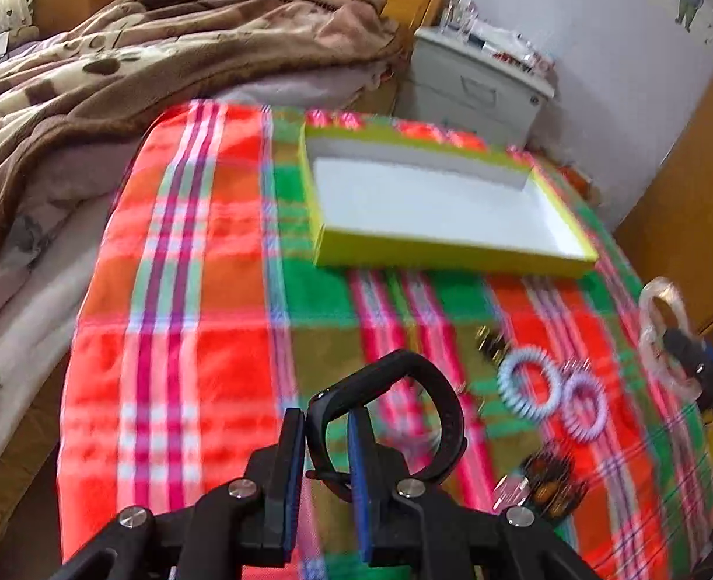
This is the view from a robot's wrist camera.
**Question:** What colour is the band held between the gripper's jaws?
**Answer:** Black

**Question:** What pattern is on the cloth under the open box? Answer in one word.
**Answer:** Plaid

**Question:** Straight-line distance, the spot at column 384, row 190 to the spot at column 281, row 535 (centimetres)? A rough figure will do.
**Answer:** 30 centimetres

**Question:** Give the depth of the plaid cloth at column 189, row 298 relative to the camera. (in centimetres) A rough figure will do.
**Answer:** 20 centimetres or so.

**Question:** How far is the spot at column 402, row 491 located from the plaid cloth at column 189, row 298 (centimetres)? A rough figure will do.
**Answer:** My estimate is 17 centimetres.

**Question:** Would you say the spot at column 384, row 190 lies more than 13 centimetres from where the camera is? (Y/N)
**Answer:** Y.

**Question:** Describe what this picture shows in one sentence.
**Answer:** A robot gripper holds a looped wristband above a table covered with a colourful cloth, with an open shallow box and several hair ties on it and a bed and a small cabinet in the background.

